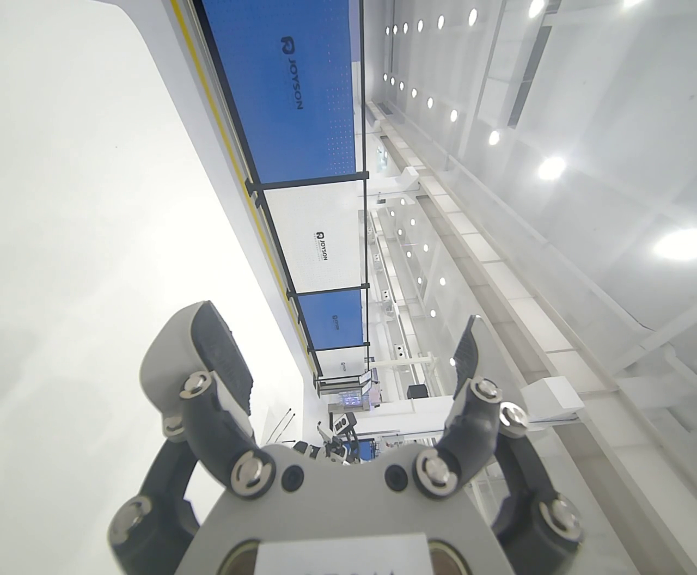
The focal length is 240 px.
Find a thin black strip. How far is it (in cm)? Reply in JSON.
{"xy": [257, 186], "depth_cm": 212.2}
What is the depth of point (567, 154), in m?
3.550
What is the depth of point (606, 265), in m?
3.338
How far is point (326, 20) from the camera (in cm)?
151.6
